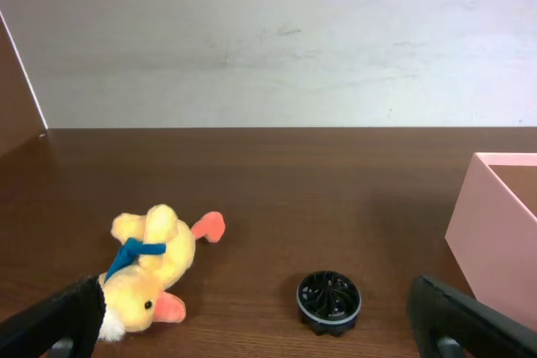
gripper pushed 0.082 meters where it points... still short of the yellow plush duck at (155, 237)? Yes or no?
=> yes
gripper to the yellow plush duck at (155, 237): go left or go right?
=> left
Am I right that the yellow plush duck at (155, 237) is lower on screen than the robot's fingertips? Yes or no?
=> no
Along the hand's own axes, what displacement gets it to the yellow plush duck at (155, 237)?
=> 0.088 meters left / 0.094 meters down / 0.156 meters forward
